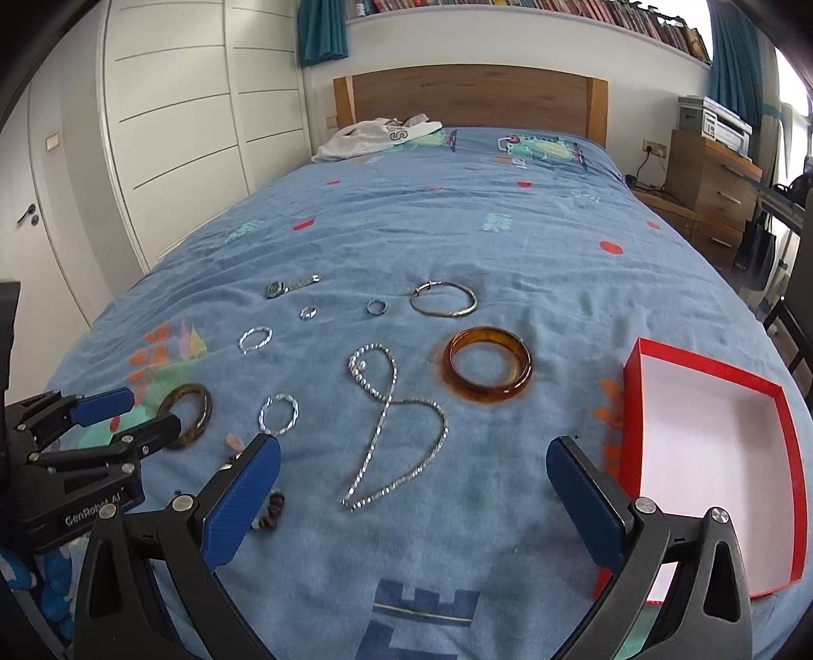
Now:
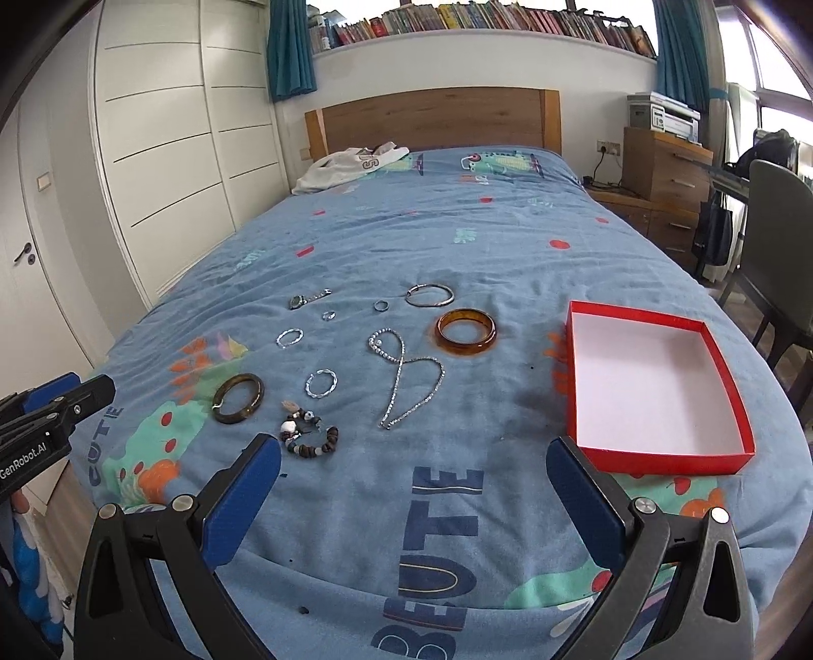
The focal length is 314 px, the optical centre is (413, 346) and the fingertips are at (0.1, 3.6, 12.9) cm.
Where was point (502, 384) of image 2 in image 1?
[531, 464]
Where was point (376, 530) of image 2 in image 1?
[321, 643]
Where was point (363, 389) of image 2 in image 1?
[329, 438]
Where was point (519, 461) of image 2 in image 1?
[533, 590]
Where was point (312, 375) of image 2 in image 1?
[269, 400]
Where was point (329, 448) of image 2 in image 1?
[267, 525]
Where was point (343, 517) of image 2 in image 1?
[279, 617]
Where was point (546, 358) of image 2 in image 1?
[597, 423]
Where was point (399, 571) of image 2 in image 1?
out of view
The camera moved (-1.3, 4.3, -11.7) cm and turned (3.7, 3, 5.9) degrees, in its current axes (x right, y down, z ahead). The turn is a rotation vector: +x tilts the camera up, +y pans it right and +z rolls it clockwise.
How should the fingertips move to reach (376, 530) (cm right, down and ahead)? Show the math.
Match in image 1: (321, 643)
Lens distortion: too large to triangulate
Depth ≈ 21.7 cm
Right of the camera ≈ -3.0 cm
Down from the camera ≈ 14.6 cm
Offset = (right, down, depth) - fingertips = (-3.0, 14.6, 21.7) - (0.1, 3.6, 12.9) = (-3.1, 11.0, 8.8) cm
Would closing now pinch that exact spot? no
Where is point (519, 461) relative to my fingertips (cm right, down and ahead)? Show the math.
Match in image 1: (533, 590)
Lens distortion: too large to triangulate
Depth ≈ 24.4 cm
Right of the camera ≈ 9.0 cm
Down from the camera ≈ 9.8 cm
Offset = (right, down, depth) - fingertips = (9.0, 9.8, 24.4) - (0.1, 3.6, 12.9) = (8.9, 6.2, 11.5) cm
Would closing now pinch that exact spot? no
